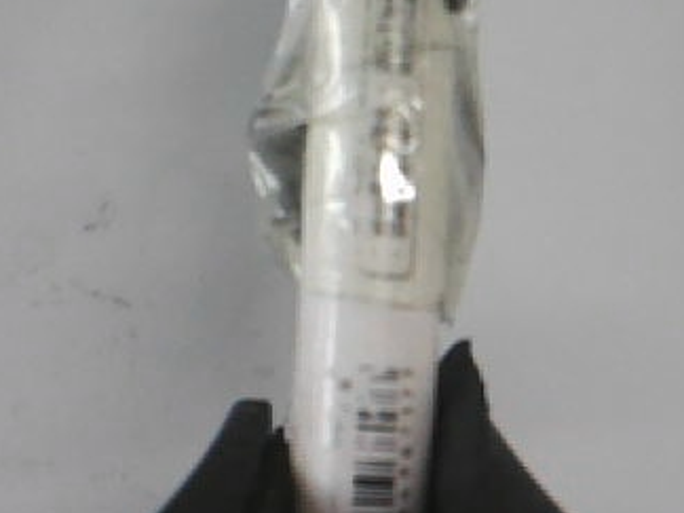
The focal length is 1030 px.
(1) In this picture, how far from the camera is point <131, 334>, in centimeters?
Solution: approximately 18.5 centimeters
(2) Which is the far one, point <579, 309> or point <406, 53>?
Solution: point <579, 309>
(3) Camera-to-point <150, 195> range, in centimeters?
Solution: approximately 17.7 centimeters
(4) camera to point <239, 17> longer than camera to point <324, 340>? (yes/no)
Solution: yes
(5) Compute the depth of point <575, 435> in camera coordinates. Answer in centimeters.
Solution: approximately 19.3 centimeters
